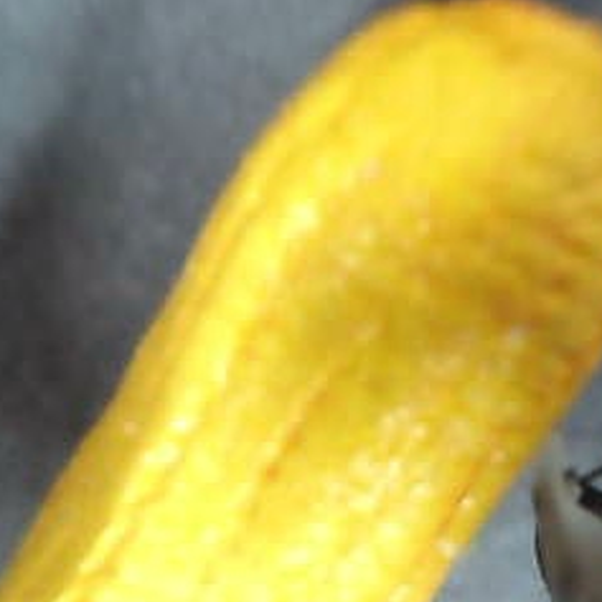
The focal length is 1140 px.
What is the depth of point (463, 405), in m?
0.11
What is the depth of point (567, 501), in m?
0.13
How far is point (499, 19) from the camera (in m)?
0.11
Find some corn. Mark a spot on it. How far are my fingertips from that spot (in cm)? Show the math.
Where the fingertips would meet: pixel (174, 550), depth ≈ 12.3 cm
Corn: pixel (311, 483), depth ≈ 11.3 cm
Ahead = object depth − fingertip depth = 11.3 − 12.3 = -1.0 cm
Right of the fingertips ≈ 1.3 cm
Down from the fingertips ≈ -0.9 cm
Distance = √(ahead² + right² + down²) = √((-1.0)² + 1.3² + (-0.9)²) = 1.9 cm
